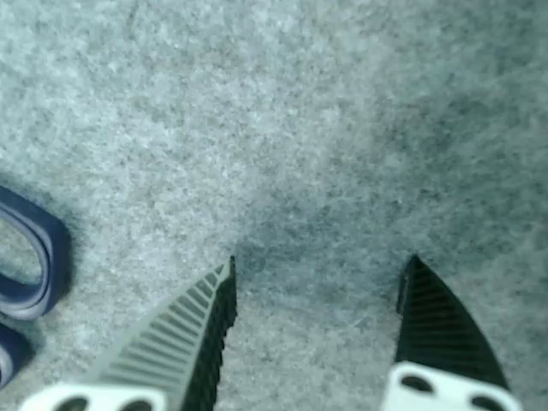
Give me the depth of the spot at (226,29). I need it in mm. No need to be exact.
About 121 mm.
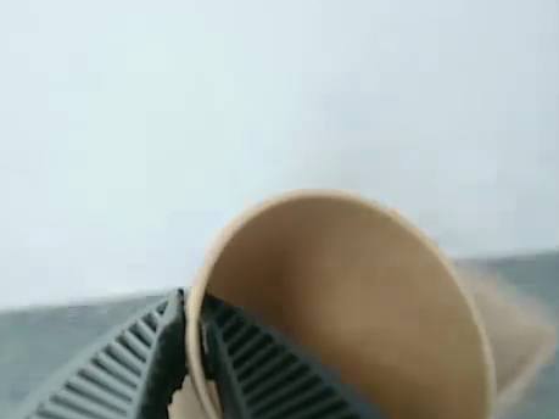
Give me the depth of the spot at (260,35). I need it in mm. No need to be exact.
About 401 mm.
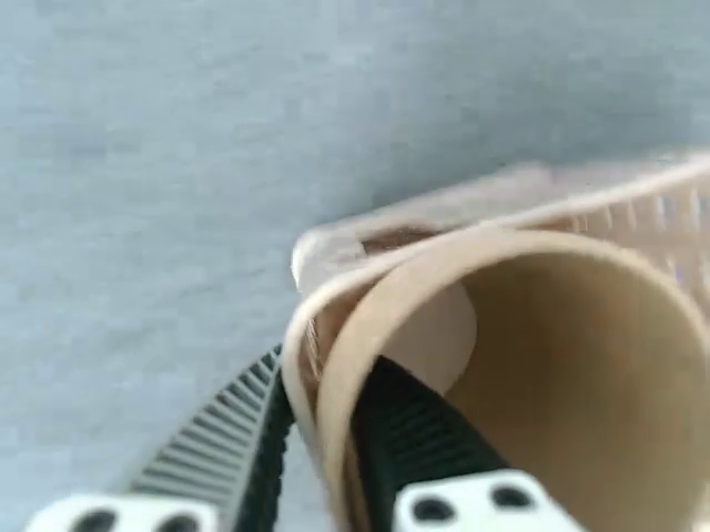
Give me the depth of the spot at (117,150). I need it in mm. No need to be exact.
About 252 mm.
